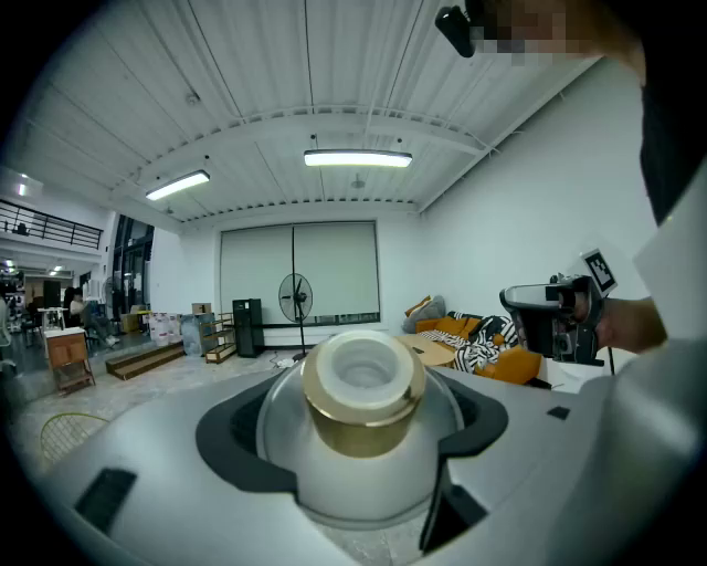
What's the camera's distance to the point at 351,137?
~1649 millimeters

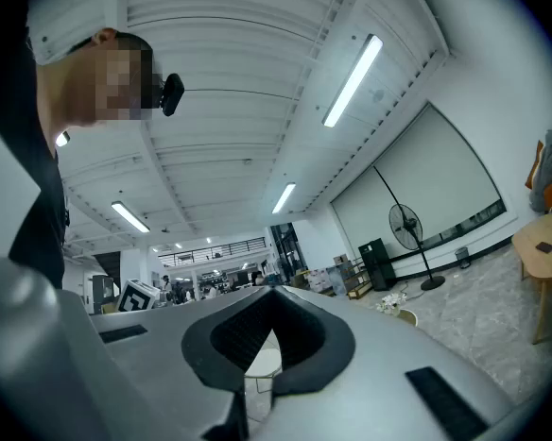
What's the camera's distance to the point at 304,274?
~5928 millimeters

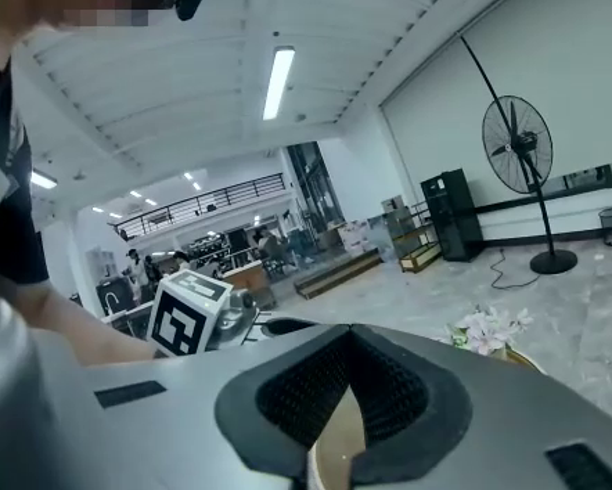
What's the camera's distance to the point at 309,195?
~5442 millimeters

